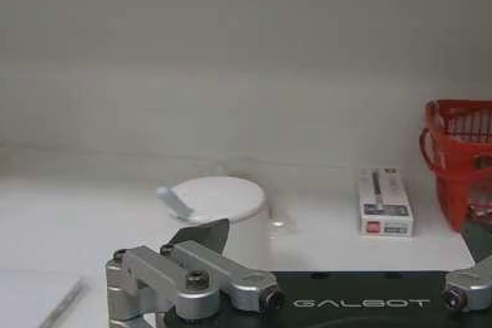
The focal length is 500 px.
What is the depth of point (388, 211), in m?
0.560
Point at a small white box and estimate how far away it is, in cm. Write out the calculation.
Pixel: (386, 214)
Edges: (359, 202), (408, 202)
Span in the image = 408 - 359 = 49 px
Actual span ~ 5.7 cm
Depth = focal length * actual span / span in the image = 500 * 5.7 / 49 = 58.2 cm
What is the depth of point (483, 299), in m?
0.128
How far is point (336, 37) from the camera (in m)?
0.678
